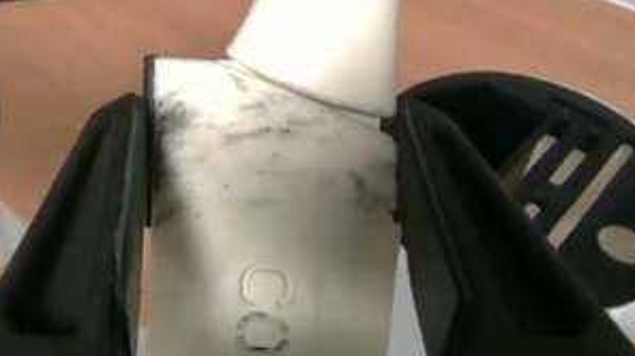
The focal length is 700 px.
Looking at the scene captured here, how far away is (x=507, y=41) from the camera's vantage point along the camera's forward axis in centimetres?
73.8

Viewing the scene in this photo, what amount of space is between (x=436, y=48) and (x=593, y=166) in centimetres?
38.5

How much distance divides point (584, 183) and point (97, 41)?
21.30 inches

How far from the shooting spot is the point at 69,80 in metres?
0.676

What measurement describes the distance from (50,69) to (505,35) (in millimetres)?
470

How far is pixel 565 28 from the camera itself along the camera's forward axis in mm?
756

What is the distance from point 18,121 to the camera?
632 millimetres

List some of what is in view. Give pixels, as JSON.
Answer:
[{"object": "blade", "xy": [273, 204]}]

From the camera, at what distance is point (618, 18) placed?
0.775 metres

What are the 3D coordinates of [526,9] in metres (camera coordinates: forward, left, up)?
(0.780, -0.221, 0.182)

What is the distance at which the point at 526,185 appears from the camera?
34.0cm

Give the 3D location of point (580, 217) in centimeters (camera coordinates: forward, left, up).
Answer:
(33.1, -11.5, -1.7)

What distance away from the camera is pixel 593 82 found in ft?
2.255

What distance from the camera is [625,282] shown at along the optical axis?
1.012ft
